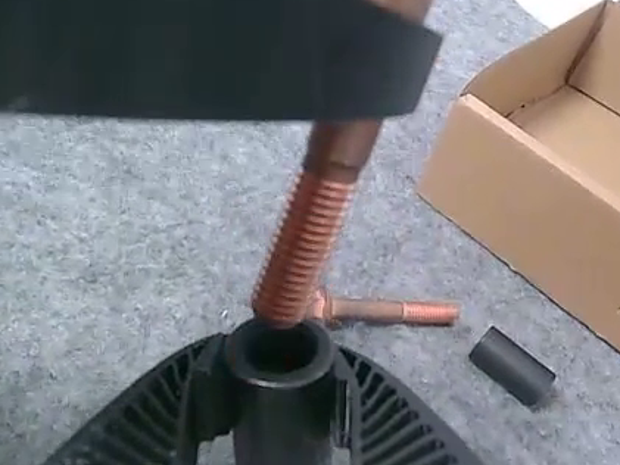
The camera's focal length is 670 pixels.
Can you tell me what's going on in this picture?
A copper-coloured threaded bolt is held above the open end of a black tube, with another bolt, a short black cylinder and a cardboard box on the grey surface around it.
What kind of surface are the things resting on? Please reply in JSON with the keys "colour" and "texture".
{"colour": "mottled grey", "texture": "soft, felt-like"}
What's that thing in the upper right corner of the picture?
It's an open brown cardboard box.
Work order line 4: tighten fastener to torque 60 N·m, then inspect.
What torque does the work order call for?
60 N·m
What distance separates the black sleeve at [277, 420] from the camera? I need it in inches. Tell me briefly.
I'd say 4.7in.
